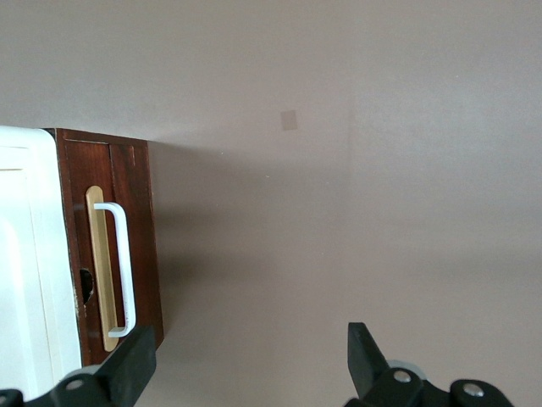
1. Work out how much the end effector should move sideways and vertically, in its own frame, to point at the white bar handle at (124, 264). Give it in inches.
Left by 6.6 inches / down by 2.1 inches
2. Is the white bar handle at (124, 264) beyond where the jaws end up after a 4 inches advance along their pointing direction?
Yep
